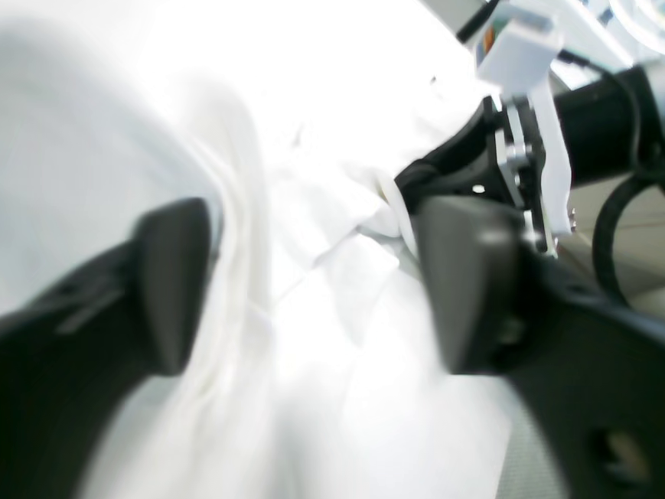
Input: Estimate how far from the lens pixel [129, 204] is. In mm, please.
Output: About 214 millimetres from the camera.
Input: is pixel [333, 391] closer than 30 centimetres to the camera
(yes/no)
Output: yes
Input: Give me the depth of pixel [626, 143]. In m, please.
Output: Around 0.238 metres.
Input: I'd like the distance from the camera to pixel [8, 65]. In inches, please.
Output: About 8.4 inches from the camera.
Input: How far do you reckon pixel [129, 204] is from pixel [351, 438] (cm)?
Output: About 16.9 centimetres apart.
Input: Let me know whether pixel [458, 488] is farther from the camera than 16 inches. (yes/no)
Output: no
